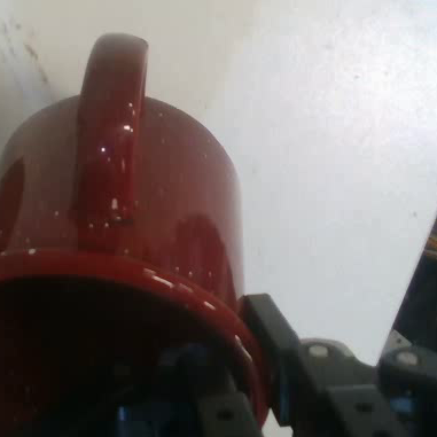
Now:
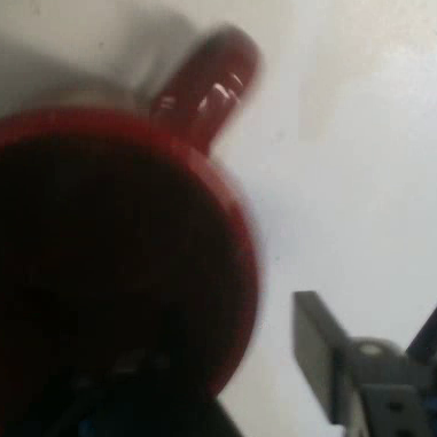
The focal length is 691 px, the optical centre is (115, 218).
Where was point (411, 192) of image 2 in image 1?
[364, 200]
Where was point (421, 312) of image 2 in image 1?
[394, 297]
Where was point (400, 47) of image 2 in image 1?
[331, 92]
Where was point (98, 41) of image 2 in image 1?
hidden
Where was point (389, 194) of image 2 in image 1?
[347, 204]
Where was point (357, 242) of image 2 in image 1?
[330, 246]
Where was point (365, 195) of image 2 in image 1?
[328, 208]
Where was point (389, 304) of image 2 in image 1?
[367, 294]
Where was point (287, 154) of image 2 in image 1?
[261, 184]
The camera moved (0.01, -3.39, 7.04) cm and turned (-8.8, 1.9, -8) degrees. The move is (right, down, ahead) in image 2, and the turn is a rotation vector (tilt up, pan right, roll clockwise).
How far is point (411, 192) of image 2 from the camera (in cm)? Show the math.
Same point in image 1: (364, 200)
Lens distortion: small
Without the rotation = (364, 200) rotated by (8.8, -1.9, 8) degrees = (349, 127)
Disparity in y = 127 - 192 = -65 px
Pixels from centre = 127 - 218 = -91 px
Depth = (focal length * move down - pixels from centre * move ahead) / disparity = (691 * (-3.39) - (-91) * 7.04) / (-65) = (-2342.49 - (-640.64)) / (-65) = -1701.85 / (-65) = 26.2 cm
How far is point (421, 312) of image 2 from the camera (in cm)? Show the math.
Same point in image 1: (394, 297)
Lens distortion: small
Without the rotation = (394, 297) rotated by (8.8, -1.9, 8) degrees = (359, 226)
Disparity in y = 226 - 312 = -86 px
Pixels from centre = 226 - 218 = 8 px
Depth = (focal length * move down - pixels from centre * move ahead) / disparity = (691 * (-3.39) - 8 * 7.04) / (-86) = (-2342.49 - 56.32) / (-86) = -2398.81 / (-86) = 27.9 cm
